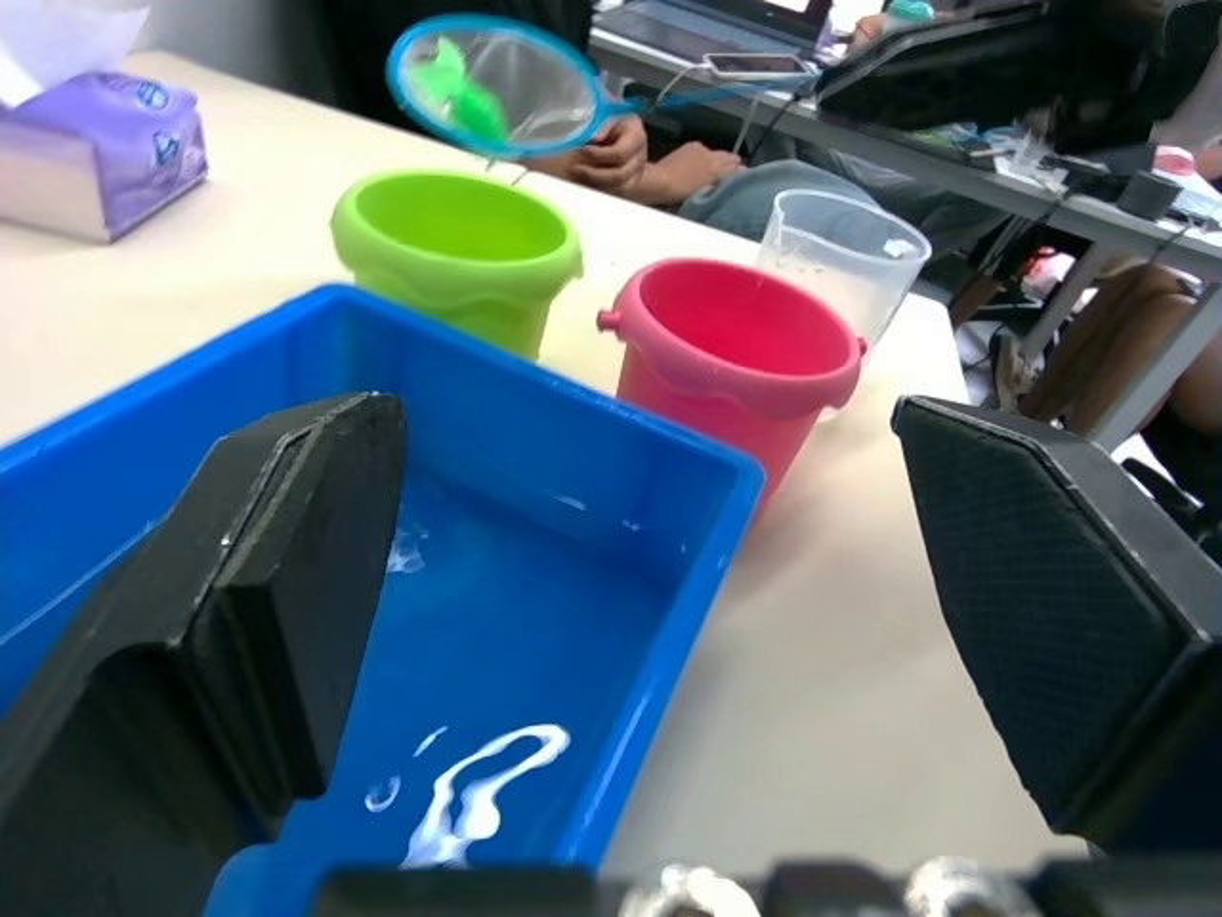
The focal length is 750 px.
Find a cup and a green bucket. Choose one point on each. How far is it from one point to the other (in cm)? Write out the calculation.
Cup: at (854, 256), depth ≈ 37.0 cm
Green bucket: at (506, 266), depth ≈ 31.4 cm
Gap in the image plane ≈ 16.6 cm
Depth gap = 37.0 − 31.4 = 5.6 cm
Straight-line distance = √(gap in the image plane² + depth gap²) = √(16.6² + 5.6²) = 17.5 cm
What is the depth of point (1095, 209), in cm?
96.0
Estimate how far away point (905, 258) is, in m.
0.384
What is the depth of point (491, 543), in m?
0.303
